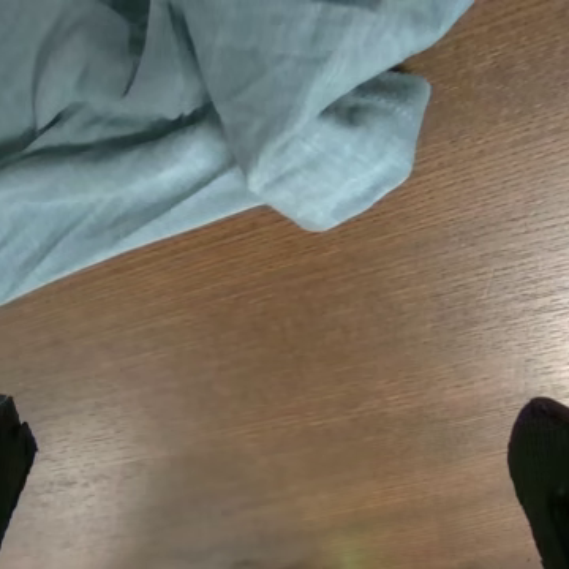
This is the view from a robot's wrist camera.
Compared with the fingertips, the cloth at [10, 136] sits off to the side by 0.117 m left.
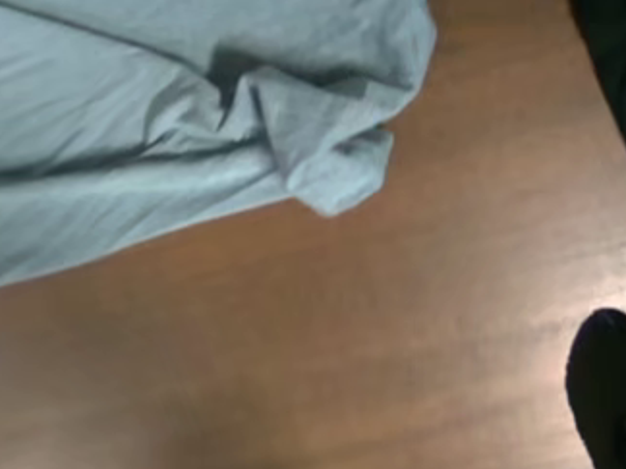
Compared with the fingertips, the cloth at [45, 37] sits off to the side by 0.158 m left.
